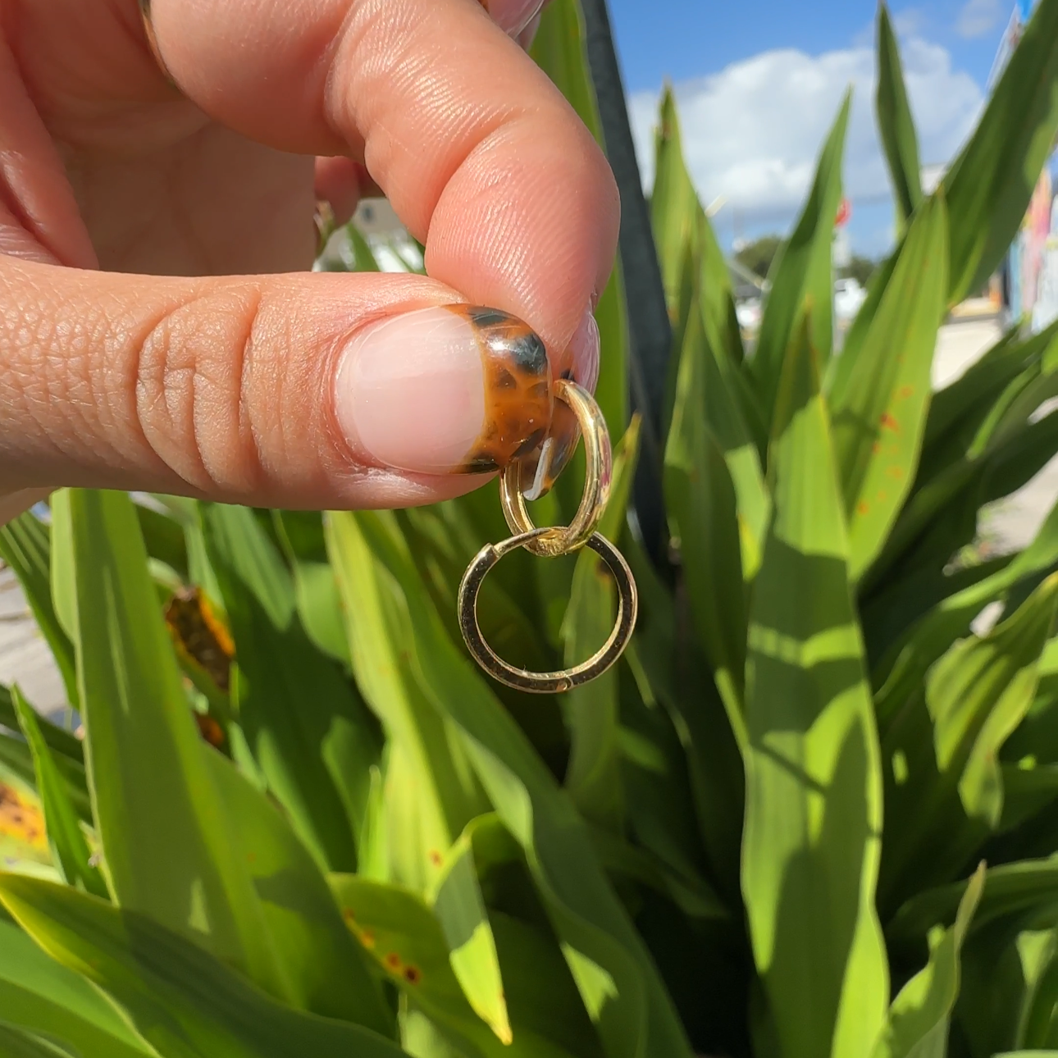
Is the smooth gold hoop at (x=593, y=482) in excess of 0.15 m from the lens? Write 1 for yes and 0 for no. 0
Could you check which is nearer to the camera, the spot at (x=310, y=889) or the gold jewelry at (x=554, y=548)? the gold jewelry at (x=554, y=548)
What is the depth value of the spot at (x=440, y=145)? 0.117 m
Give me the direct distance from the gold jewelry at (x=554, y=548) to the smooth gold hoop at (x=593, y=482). 0.008 m
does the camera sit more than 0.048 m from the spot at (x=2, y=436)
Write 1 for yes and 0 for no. 1
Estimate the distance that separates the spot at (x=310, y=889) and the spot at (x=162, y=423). 0.053 m
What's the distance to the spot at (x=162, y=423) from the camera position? 0.096 m
